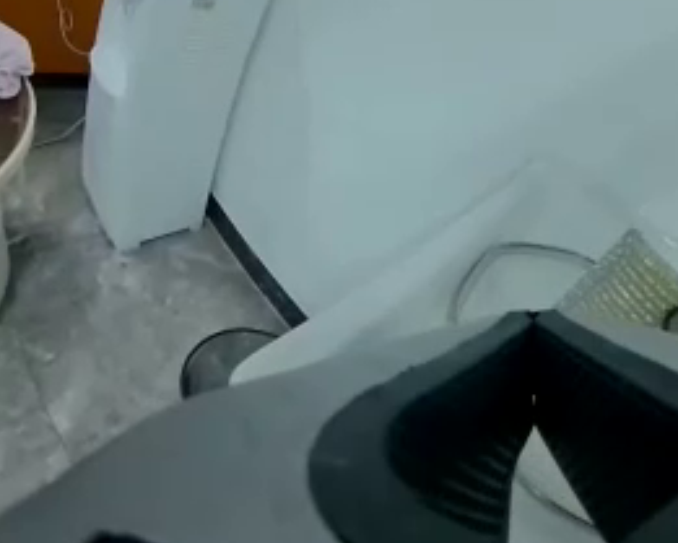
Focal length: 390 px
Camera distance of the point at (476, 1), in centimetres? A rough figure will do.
About 51 centimetres.

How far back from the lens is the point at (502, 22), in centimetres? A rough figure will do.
Looks like 49 centimetres.

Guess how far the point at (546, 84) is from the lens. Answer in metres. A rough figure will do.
Its depth is about 0.48 metres.

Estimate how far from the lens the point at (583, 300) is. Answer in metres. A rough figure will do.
Around 0.19 metres.

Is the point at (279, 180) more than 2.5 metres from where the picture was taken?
No.

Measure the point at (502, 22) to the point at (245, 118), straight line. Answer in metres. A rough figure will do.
Close to 0.75 metres.

